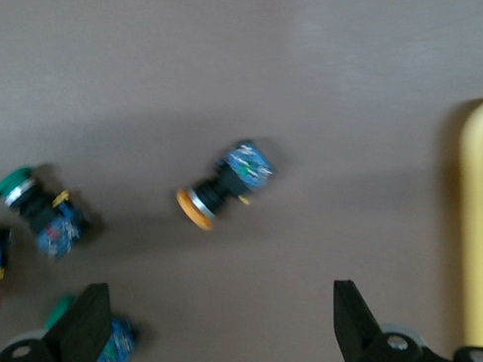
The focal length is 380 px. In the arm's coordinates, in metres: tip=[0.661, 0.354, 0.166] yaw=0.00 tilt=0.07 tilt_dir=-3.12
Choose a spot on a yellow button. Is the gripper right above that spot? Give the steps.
Yellow button: pixel (225, 180)
Going straight down, the gripper lands at: (246, 197)
Offset right in the image ≈ -0.015 m
Offset up in the image ≈ 0.018 m
Image right, in the arm's axes = (cos(yaw), sin(yaw)) = (cos(0.00), sin(0.00)) = (1.000, 0.000)
Image up, in the arm's axes = (-sin(yaw), cos(yaw)) = (0.000, 1.000)
Move = offset right × image right + offset up × image up = -0.015 × (1.000, 0.000) + 0.018 × (0.000, 1.000) = (-0.015, 0.018) m
New position = tip + move = (0.661, 0.354) + (-0.015, 0.018) = (0.646, 0.372) m
Distance to move = √((-0.015)² + 0.018²) = 0.023 m
Lined up (within 0.02 m)? 0.023 ≥ 0.02, so no
